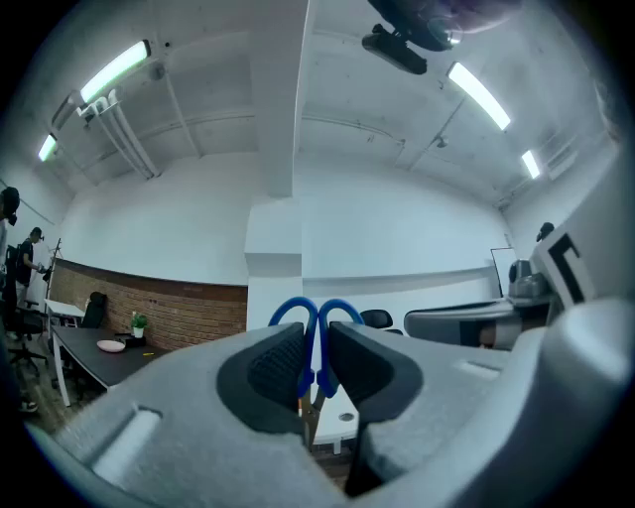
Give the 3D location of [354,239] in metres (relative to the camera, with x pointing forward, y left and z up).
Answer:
(1.374, -0.350, 0.108)

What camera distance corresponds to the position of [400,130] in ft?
4.849

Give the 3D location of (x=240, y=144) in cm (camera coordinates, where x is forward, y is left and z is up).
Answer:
(157.4, 99.3, 138.7)

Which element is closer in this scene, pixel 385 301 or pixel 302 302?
pixel 302 302

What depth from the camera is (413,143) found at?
1.610 meters

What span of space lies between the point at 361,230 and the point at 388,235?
304mm

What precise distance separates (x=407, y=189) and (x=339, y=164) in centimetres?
100.5

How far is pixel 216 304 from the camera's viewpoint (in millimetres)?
1139

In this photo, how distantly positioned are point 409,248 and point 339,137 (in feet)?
5.222

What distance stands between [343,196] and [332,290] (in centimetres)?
98.2

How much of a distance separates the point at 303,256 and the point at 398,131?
2000 millimetres

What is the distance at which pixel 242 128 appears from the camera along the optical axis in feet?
4.556

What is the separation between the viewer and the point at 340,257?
1284 mm

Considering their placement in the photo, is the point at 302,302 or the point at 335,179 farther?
the point at 335,179

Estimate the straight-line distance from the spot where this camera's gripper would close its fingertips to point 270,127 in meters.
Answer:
0.988

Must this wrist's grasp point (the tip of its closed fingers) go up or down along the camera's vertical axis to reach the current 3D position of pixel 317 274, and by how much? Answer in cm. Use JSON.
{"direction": "down", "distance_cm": 13.5}

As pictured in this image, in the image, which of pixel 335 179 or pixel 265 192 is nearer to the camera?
pixel 265 192

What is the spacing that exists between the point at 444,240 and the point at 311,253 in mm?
1720

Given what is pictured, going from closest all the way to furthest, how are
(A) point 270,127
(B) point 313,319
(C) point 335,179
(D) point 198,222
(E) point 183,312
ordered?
(B) point 313,319 < (A) point 270,127 < (E) point 183,312 < (D) point 198,222 < (C) point 335,179

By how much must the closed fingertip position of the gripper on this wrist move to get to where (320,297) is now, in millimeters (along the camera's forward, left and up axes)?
(1182, -25, -356)

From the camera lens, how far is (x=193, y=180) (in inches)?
55.34

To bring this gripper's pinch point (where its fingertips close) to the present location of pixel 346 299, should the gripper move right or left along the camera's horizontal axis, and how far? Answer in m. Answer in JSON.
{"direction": "right", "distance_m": 0.262}

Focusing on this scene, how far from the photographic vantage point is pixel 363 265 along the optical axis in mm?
1290

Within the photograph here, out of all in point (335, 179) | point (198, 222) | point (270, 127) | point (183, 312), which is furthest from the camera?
point (335, 179)

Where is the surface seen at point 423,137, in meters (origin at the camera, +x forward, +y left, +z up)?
(1.496, -1.448, 1.559)

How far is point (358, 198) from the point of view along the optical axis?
1582mm

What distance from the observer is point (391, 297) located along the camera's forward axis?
1382 mm
